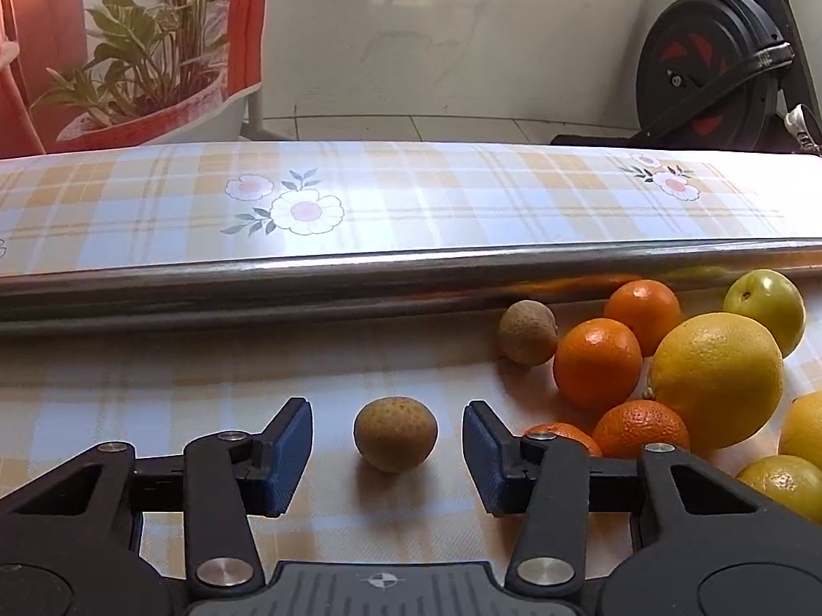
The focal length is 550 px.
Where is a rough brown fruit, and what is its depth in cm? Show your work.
Pixel: (395, 433)
Edge pixels: (362, 455), (430, 410)
Size in pixels = √((430 − 362)² + (455 − 410)²) = 82 px
Real size ≈ 2.7 cm
Distance from the camera = focal length × real size / size in pixels = 550 × 2.7 / 82 = 18.1 cm
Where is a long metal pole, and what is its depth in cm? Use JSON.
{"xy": [322, 275], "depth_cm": 21.3}
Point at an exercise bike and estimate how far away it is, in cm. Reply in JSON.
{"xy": [730, 60], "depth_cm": 93.9}
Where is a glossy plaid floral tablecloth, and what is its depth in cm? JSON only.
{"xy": [104, 373], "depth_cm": 19.5}
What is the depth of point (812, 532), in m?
0.054
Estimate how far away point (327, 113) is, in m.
1.332
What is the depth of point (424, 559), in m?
0.161
